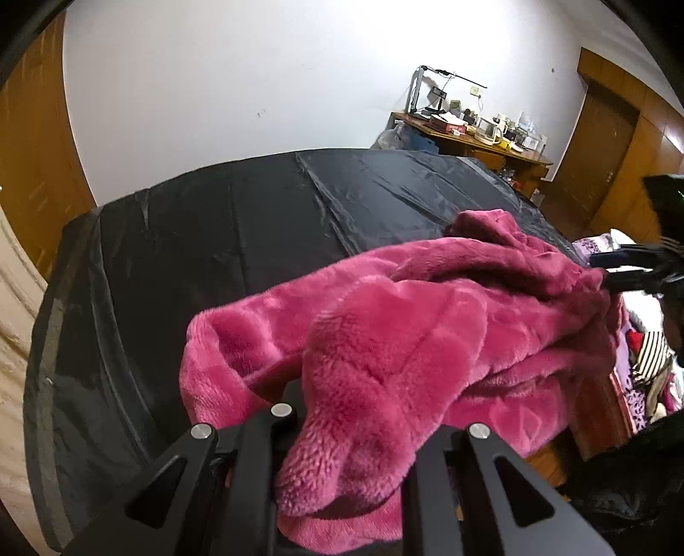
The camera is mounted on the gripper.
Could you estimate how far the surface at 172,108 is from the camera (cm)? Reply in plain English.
Roughly 94.2 centimetres.
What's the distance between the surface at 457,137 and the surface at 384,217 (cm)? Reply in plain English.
About 139.6 centimetres.
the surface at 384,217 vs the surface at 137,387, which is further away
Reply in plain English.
It's the surface at 384,217.
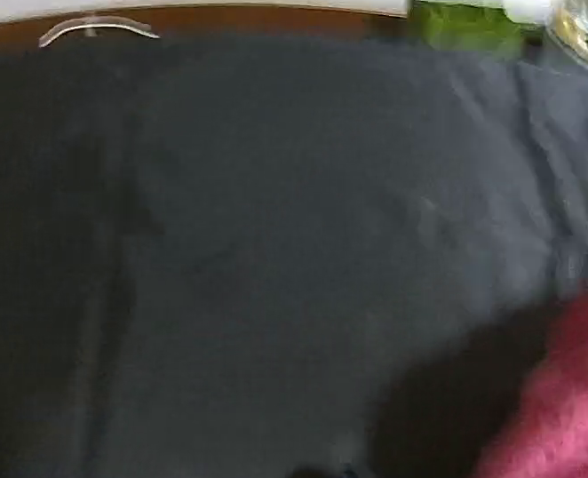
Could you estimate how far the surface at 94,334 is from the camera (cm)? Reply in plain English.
Roughly 13.6 centimetres.
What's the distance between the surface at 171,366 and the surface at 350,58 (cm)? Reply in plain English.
About 14.2 centimetres.
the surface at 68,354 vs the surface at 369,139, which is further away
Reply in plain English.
It's the surface at 369,139.
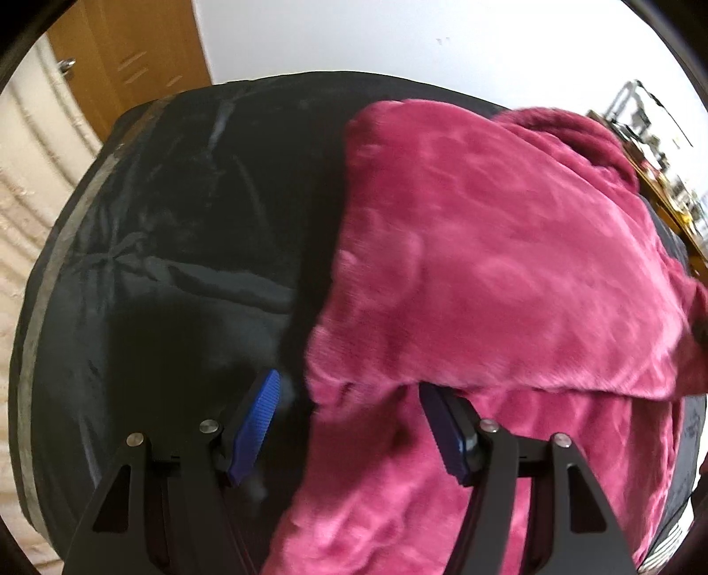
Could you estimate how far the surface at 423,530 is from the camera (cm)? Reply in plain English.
Roughly 10.8 centimetres.
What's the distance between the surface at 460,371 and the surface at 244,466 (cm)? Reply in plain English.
About 8.2 centimetres.
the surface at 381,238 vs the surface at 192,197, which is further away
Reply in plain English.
It's the surface at 192,197.
